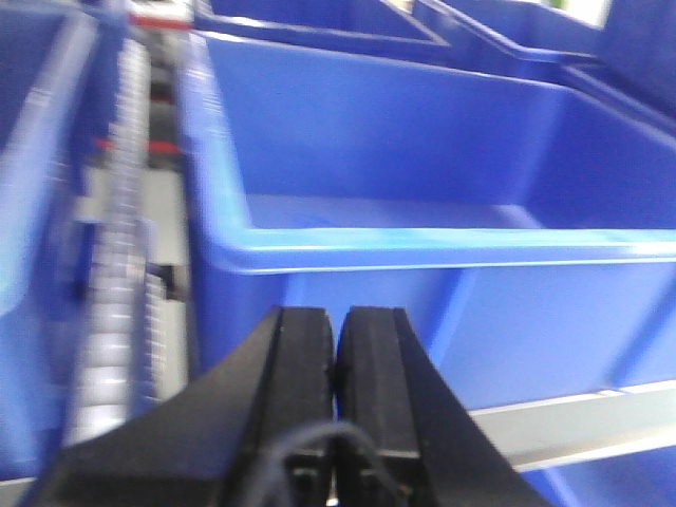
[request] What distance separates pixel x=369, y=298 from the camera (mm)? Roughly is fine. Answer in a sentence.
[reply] It's about 281 mm away.
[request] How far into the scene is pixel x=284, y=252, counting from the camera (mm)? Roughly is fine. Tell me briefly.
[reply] Around 234 mm.
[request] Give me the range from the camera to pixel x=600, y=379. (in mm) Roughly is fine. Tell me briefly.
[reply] Looks like 431 mm.
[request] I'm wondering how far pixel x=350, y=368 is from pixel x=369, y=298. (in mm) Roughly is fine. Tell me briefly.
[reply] Around 190 mm.
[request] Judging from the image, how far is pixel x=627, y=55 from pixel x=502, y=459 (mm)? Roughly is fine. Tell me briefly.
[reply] About 820 mm, straight-line.
